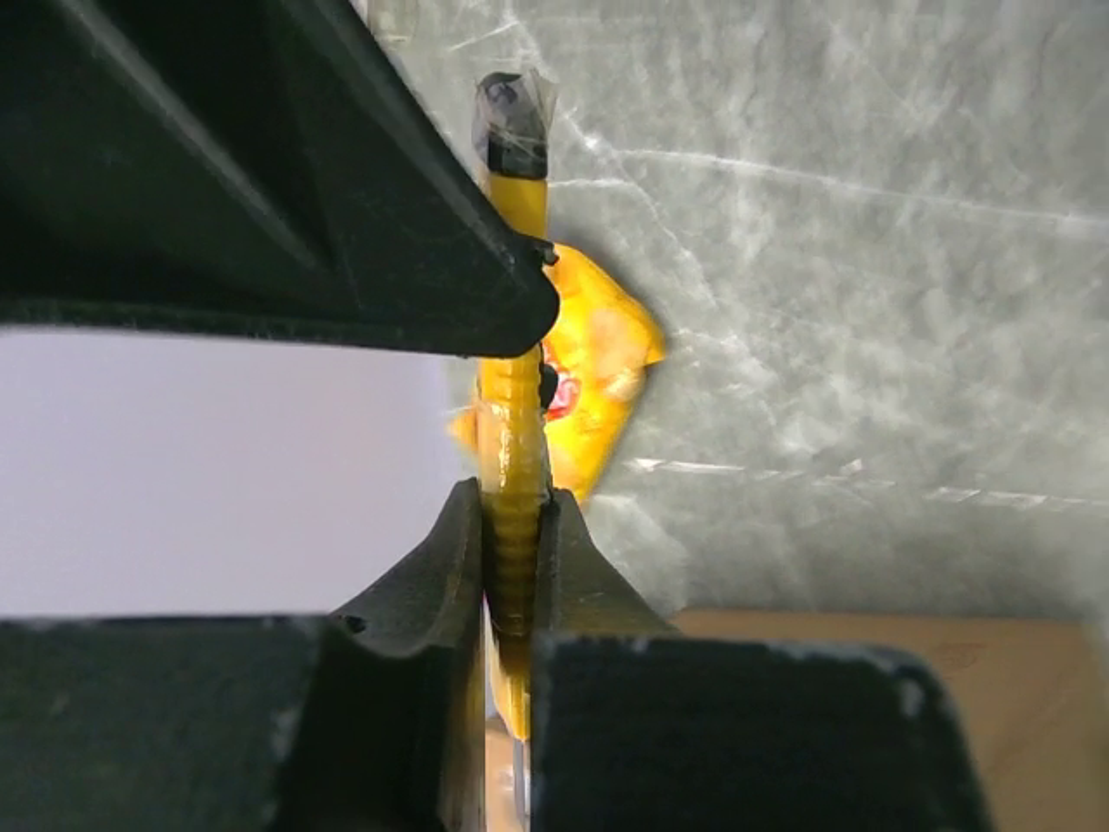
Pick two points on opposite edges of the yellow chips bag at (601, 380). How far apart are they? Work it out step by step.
Actual size ≈ 15.9 cm
Edge pixels: (593, 485), (609, 276)
Apparent size = √((609 − 593)² + (485 − 276)²) = 210 px
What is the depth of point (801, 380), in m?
0.384
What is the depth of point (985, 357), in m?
0.308
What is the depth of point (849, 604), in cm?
38.7
